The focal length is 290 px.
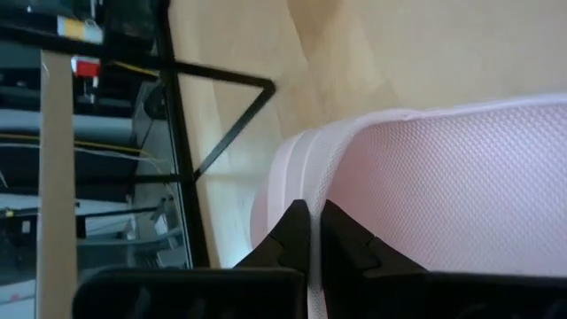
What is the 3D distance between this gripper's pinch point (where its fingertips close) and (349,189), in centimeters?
3.4

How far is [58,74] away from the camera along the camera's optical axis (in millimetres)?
146

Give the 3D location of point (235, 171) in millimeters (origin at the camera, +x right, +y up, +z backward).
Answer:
(-52, -9, -294)

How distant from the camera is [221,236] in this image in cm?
32.1

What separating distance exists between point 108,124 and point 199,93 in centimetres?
457.9

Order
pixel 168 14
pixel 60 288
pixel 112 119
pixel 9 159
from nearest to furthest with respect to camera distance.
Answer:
1. pixel 60 288
2. pixel 168 14
3. pixel 9 159
4. pixel 112 119

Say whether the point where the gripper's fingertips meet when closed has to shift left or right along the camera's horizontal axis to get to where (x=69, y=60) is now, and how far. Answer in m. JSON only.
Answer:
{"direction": "left", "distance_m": 0.127}

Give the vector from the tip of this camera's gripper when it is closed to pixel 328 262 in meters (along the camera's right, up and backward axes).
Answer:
(0.002, -0.011, 0.025)

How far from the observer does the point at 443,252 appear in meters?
0.126

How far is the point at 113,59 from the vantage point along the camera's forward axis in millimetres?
167

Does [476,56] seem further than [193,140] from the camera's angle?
No

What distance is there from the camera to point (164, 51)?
46.4 centimetres

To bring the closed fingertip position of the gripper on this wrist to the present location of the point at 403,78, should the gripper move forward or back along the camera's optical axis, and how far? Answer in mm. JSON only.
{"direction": "forward", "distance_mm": 36}

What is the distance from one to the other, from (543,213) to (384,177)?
58mm

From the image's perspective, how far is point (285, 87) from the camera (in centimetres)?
22.5

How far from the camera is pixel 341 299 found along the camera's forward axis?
7.3 centimetres

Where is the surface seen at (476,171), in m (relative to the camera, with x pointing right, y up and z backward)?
(0.077, -0.003, -0.114)

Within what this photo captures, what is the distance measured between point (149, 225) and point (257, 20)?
3585mm

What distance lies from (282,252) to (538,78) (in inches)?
4.42

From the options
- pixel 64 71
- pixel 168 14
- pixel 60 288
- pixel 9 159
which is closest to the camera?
pixel 60 288

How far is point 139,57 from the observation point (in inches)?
6.80

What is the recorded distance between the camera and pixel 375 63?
158mm

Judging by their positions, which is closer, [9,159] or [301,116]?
[301,116]

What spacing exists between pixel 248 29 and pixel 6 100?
4545 millimetres

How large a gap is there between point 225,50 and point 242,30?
38mm

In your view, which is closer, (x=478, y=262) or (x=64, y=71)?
(x=478, y=262)

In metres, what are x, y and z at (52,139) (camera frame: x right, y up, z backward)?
(-0.109, 0.011, -0.133)
